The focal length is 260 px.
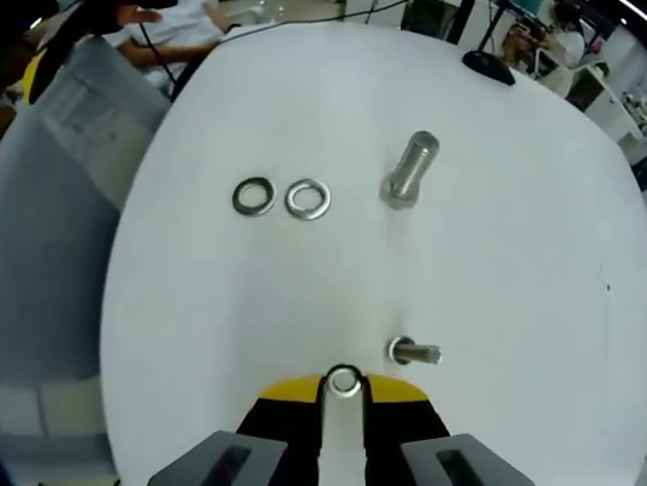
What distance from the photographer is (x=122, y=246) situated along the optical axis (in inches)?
7.17

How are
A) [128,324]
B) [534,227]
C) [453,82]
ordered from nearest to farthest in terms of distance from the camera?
[128,324] < [534,227] < [453,82]

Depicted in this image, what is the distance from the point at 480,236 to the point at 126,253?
311 mm

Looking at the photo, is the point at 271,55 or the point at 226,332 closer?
the point at 226,332

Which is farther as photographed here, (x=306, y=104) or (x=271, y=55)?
(x=271, y=55)

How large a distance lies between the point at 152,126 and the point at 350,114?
24.9 centimetres

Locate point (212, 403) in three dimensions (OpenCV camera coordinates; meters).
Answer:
(-0.080, 0.110, 0.141)

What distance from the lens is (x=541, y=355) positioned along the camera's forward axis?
15.1cm

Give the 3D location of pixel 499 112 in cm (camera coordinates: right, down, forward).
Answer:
(24.0, -18.9, 25.9)

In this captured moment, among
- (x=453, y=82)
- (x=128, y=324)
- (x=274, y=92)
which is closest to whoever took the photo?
(x=128, y=324)

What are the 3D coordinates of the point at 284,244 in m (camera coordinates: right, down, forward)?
(-0.028, 0.001, 0.183)

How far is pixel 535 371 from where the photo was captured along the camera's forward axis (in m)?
0.146

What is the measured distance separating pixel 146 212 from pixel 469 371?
0.303 m

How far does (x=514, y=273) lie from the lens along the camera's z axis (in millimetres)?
178

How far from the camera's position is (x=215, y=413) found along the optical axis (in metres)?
0.139

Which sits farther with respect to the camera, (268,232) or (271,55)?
(271,55)

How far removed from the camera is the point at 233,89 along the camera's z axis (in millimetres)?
253

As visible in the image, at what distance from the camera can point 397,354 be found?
148mm

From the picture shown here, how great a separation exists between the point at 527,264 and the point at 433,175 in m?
0.123

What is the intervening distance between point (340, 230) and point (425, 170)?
74 mm

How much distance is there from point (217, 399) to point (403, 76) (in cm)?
39.0

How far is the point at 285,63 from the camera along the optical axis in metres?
0.273

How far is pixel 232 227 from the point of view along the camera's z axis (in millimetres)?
187
